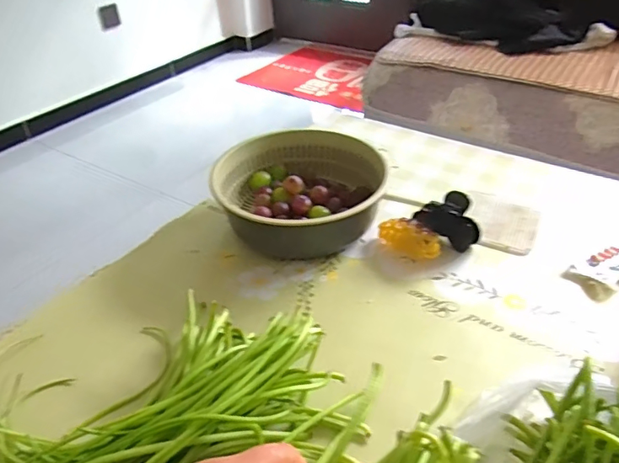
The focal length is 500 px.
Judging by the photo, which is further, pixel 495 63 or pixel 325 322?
pixel 495 63

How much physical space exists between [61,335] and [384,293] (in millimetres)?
348

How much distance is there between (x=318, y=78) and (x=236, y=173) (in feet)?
6.42

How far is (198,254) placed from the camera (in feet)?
2.04

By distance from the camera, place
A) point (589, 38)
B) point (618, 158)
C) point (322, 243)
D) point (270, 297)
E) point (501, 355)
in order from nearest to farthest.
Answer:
point (501, 355) → point (270, 297) → point (322, 243) → point (618, 158) → point (589, 38)

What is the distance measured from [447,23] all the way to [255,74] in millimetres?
1293

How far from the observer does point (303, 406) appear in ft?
1.47

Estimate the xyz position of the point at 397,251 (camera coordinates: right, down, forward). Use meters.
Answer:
(0.108, 0.024, 0.612)

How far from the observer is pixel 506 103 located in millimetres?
1187

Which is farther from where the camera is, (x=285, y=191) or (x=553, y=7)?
(x=553, y=7)

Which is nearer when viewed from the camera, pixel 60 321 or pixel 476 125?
pixel 60 321

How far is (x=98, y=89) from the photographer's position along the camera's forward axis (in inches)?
90.21

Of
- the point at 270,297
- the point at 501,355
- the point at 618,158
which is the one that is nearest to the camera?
the point at 501,355

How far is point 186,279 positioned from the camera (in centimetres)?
59.4

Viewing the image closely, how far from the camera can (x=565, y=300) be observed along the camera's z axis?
0.55 meters

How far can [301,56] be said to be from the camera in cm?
272.7

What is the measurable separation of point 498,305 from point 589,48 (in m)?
1.12

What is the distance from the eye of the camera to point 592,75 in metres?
1.20

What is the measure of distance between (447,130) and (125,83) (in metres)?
1.69

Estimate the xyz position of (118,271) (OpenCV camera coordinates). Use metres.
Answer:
(-0.230, 0.048, 0.602)

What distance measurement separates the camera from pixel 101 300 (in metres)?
0.56

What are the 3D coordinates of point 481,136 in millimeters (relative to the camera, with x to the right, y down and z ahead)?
(418, -230, 1213)

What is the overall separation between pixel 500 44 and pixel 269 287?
3.625ft
